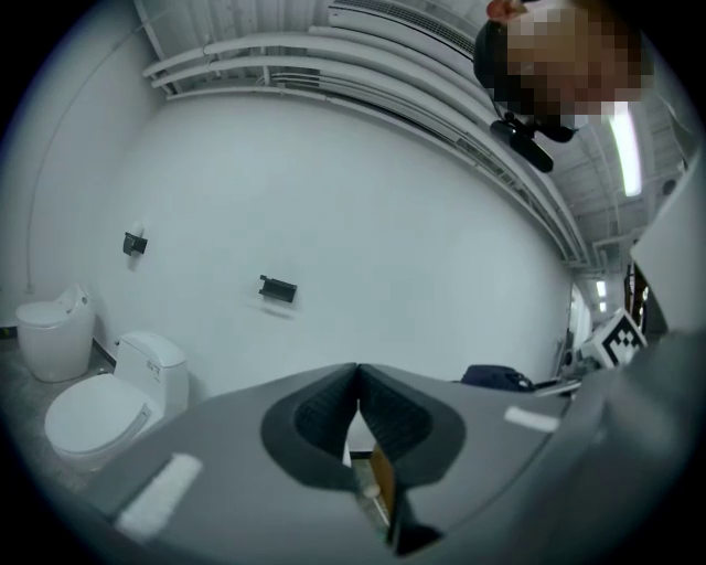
How far from the camera would you say the point at 467,169 is? Tell me briefly.
Answer: Maybe 115.0 centimeters.
Find the depth of the point at 442,340. Tell me briefly.
Answer: The point at 442,340 sits about 98.8 centimeters away.
Identify the one closer to the camera: the point at 477,312 or the point at 302,184. Tell me briefly.
Answer: It looks like the point at 302,184 is nearer.
Depth to the point at 495,249, please. Tell me briefly.
Answer: It's roughly 115.8 centimeters from the lens.
is the point at 376,359 nearer to camera compared to the point at 492,328
True or false?
Answer: True.
Any idea how far the point at 442,340 is from the point at 477,312? Tell me briefly.
Answer: Around 36.6 centimeters.
